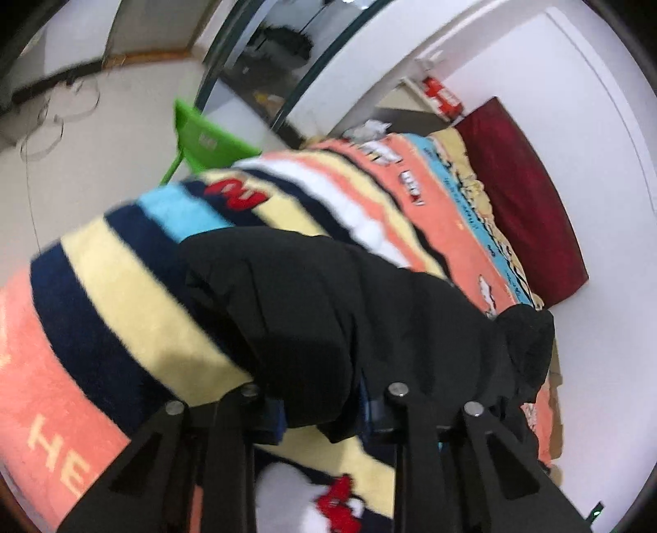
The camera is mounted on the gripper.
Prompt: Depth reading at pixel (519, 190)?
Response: 114.0 cm

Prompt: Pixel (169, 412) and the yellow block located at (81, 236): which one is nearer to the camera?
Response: yellow block not found

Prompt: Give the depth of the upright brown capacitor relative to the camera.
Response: not found

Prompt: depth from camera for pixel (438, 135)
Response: 115.5 cm

